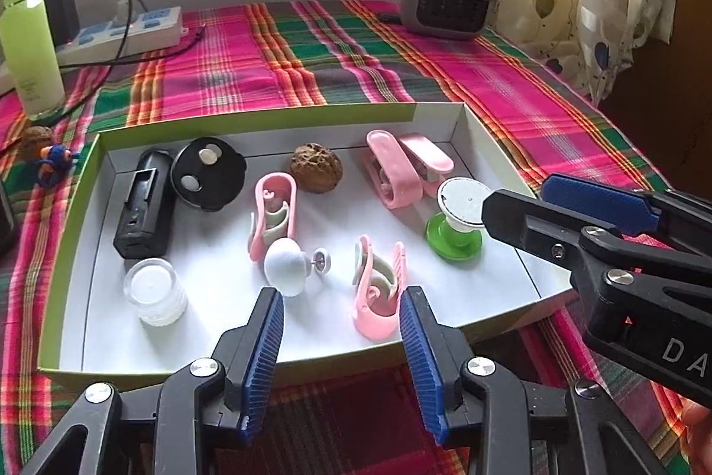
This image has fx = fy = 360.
Suppose a pointer is wrongly resting on the white knob located at column 288, row 267 instead of the power strip located at column 115, row 33. To fix it, should it slide right or left in the picture?
Answer:
left
After turning the image a quarter turn counterclockwise, would the power strip located at column 115, row 33 sit below or above the walnut located at column 316, row 168?
Answer:
below
Is it correct to say that the white knob located at column 288, row 267 sits nearer to the camera than the power strip located at column 115, row 33?
Answer:
yes
Would it be incorrect to say the white knob located at column 288, row 267 sits farther from the lens than the power strip located at column 115, row 33?
Answer:
yes
